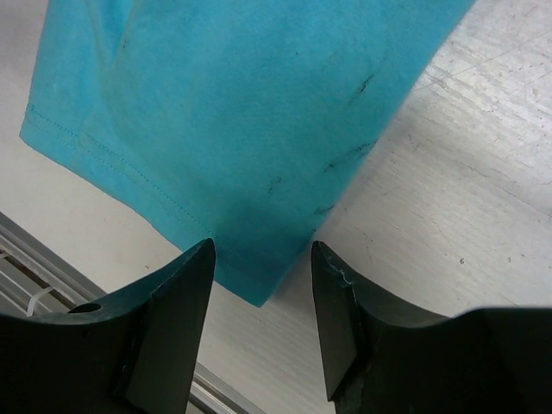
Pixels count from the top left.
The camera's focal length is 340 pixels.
From where the picture was taken, point (321, 260) is about 124 millimetres away.
The Euclidean distance from point (330, 91) to point (416, 51) measures 32 millimetres.
The range from the camera to point (354, 247) is 148 millimetres.
In this image, the depth of point (416, 51) is roughly 114 millimetres.
In this image, the depth of point (329, 47) is roughly 125 millimetres.
The distance between the lens and point (81, 194) is 196 millimetres.
Point (264, 117) appears at a camera distance of 139 millimetres.
The actual distance between point (329, 47) and point (81, 194) is close to 159 millimetres.
